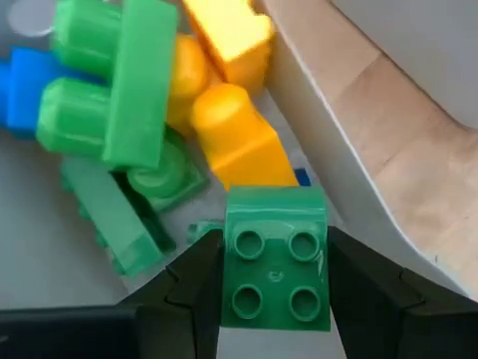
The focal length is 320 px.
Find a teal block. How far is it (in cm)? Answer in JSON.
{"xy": [276, 220], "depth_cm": 9.5}
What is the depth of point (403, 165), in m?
0.18
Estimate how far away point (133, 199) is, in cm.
15.2
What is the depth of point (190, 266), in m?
0.08
